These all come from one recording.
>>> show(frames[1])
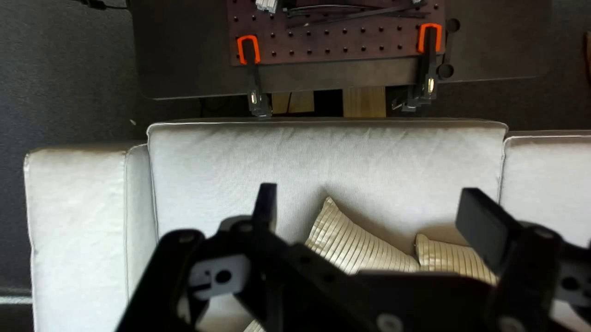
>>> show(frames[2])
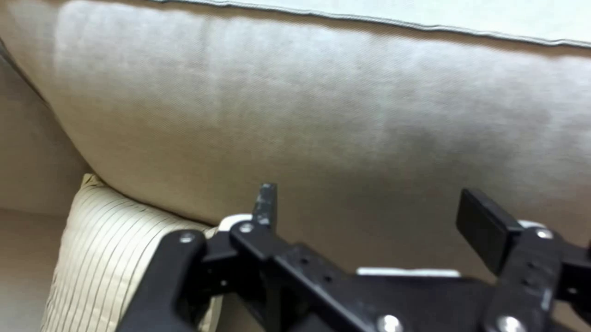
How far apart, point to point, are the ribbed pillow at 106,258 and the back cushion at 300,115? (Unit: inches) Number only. 12.3
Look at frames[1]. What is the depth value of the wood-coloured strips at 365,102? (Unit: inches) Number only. 37.4
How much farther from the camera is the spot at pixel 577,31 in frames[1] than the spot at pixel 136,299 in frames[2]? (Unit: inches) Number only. 56.4
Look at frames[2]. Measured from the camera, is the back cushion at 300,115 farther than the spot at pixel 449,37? Yes
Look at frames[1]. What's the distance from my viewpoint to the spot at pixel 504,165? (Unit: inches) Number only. 33.5
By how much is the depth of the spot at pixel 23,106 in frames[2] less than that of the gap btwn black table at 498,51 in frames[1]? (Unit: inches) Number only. 14.0
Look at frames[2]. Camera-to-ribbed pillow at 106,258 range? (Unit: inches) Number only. 16.6
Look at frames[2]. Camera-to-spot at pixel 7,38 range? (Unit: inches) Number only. 14.5
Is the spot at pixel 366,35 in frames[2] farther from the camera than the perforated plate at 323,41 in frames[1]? No
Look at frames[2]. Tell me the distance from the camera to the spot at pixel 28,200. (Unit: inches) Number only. 24.2
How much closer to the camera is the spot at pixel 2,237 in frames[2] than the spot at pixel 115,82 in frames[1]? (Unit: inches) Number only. 37.4
